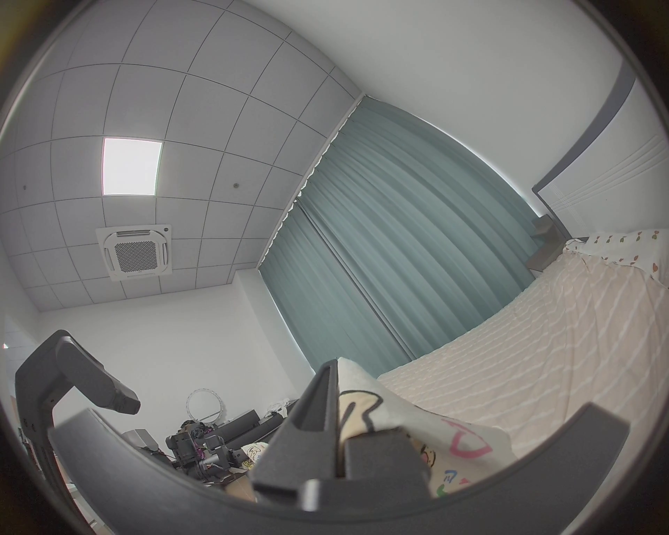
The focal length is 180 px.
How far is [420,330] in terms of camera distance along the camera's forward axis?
1.644 m

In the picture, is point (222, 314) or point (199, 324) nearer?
point (199, 324)

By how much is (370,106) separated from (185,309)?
389.6cm

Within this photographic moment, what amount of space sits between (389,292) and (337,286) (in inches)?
26.53

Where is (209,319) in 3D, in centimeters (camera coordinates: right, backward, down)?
(-204.7, -252.7, 85.6)

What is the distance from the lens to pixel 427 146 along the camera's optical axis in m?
1.404

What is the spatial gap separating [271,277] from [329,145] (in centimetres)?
230.8

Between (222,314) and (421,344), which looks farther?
(222,314)

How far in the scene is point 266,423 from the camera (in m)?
1.756

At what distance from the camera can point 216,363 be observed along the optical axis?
2.161 meters

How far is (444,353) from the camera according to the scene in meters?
1.087

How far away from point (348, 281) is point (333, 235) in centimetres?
58.8

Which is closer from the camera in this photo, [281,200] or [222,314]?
[281,200]

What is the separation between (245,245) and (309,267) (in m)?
1.166

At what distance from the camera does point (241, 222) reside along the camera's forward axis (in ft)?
7.655

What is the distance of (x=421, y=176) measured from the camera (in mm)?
1492

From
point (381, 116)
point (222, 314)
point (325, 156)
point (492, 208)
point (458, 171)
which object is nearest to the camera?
point (492, 208)

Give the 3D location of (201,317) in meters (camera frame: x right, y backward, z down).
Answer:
(-2.157, -2.468, 0.810)

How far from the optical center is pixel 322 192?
2.249 m

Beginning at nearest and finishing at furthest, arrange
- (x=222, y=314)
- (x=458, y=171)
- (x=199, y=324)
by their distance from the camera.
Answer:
(x=458, y=171), (x=199, y=324), (x=222, y=314)

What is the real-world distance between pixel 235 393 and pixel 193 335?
42.32 inches

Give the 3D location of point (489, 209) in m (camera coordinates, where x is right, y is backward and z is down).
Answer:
(1.291, -1.181, -0.485)

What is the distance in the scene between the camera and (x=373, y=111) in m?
1.664
